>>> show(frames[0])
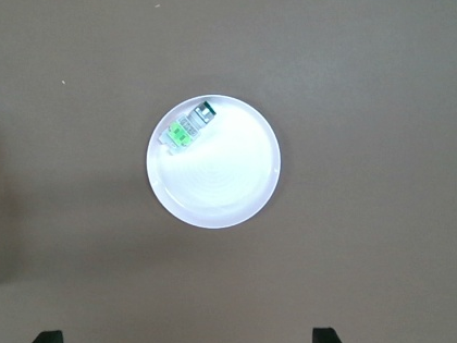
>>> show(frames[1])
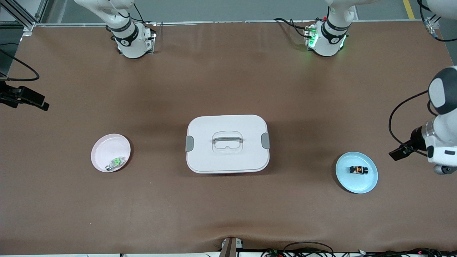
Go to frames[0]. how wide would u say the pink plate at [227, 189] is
18.8cm
